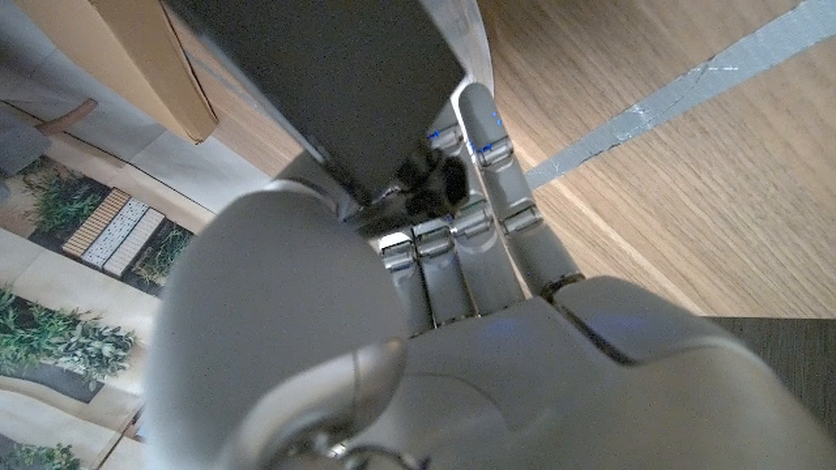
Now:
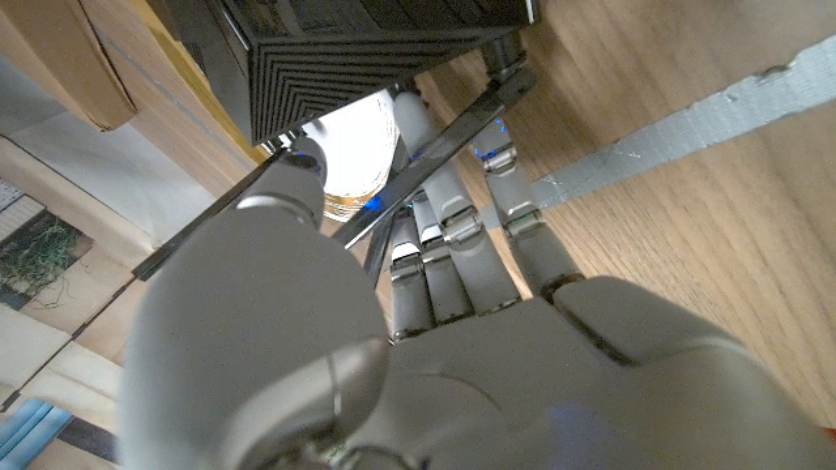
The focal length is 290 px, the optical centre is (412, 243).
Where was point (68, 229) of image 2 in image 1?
[183, 231]
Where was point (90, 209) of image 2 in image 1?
[195, 213]
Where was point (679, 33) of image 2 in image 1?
out of view
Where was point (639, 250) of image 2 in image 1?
[734, 163]
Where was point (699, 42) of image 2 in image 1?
out of view
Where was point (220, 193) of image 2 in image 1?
hidden
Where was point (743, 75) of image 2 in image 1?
out of view
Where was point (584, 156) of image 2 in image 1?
[674, 79]
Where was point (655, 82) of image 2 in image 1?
out of view
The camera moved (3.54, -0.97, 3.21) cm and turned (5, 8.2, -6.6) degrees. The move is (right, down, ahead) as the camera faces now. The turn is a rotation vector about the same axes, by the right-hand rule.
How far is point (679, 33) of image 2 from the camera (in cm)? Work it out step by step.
Same point in image 1: out of view, so can't triangulate
Depth ≈ 9.8 cm
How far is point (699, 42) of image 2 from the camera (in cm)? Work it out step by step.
Same point in image 1: out of view, so can't triangulate
Depth ≈ 9.7 cm
